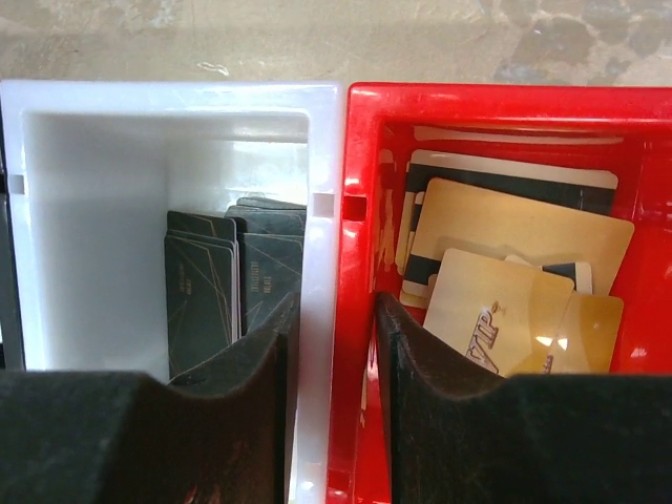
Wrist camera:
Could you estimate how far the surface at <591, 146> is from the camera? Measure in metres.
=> roughly 0.155 m
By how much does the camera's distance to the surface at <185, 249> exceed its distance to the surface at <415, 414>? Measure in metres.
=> roughly 0.130 m
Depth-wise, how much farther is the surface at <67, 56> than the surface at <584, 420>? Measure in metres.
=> roughly 0.186 m
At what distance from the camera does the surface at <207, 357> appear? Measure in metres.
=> roughly 0.204 m
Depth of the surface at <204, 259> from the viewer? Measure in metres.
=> roughly 0.197 m
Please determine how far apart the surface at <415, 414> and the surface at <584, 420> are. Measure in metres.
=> roughly 0.041 m
